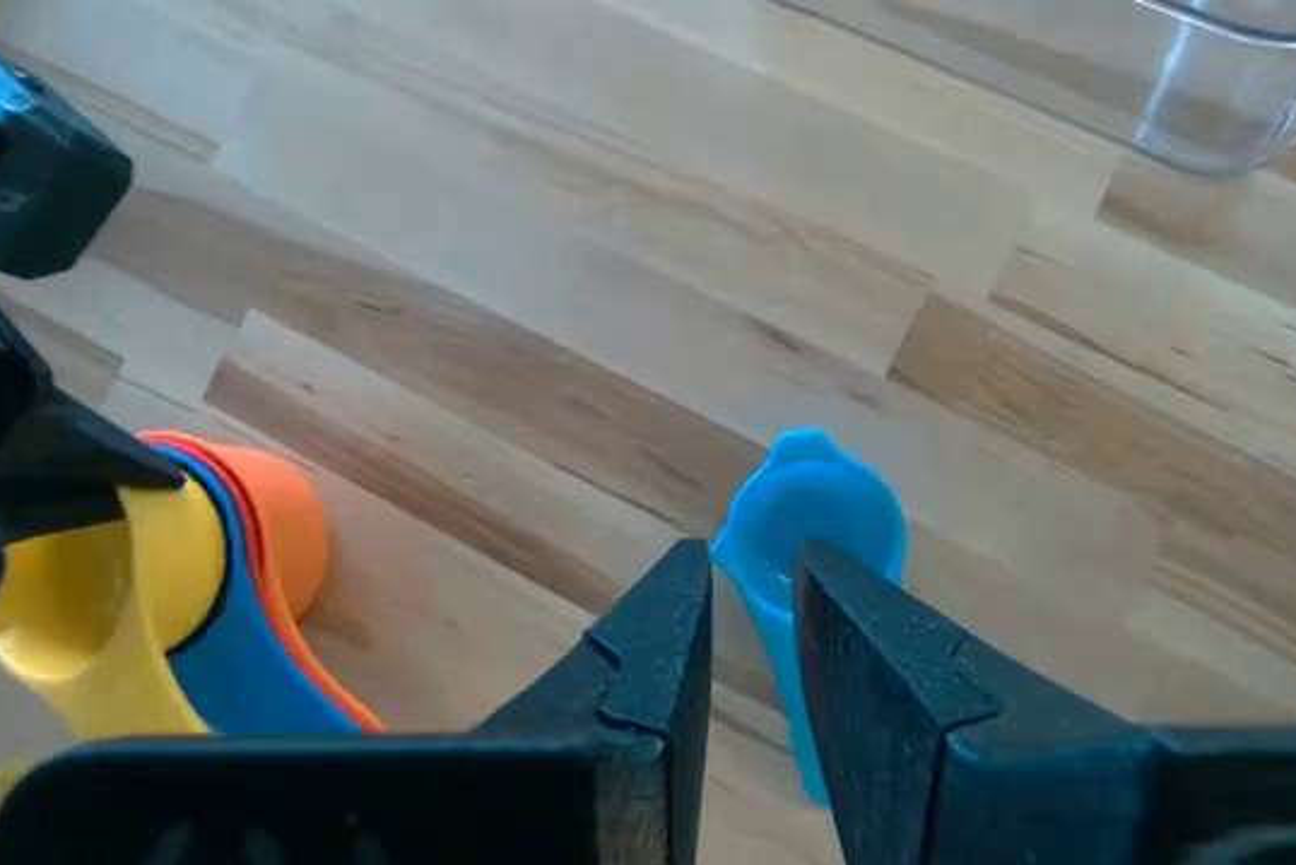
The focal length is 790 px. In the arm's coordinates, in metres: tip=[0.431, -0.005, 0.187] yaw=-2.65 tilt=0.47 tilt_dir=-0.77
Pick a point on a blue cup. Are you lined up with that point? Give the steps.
Blue cup: pixel (817, 495)
Where the gripper would land: (789, 526)
Error right in the picture ≈ 0.011 m
Error up in the picture ≈ 0.011 m
Picture right, in the arm's axes = (cos(yaw), sin(yaw)) = (cos(-2.65), sin(-2.65)) = (-0.882, -0.472)
Picture up, in the arm's axes = (-sin(yaw), cos(yaw)) = (0.472, -0.882)
Move = error right × picture right + error up × picture up = 0.011 × (-0.882, -0.472) + 0.011 × (0.472, -0.882) = (-0.005, -0.015) m
Goal = tip + move = (0.431, -0.005) + (-0.005, -0.015) = (0.426, -0.020) m
Length of the move = √((-0.005)² + (-0.015)²) = 0.016 m
Lined up (within 0.02 m)? 0.016 < 0.02, so yes
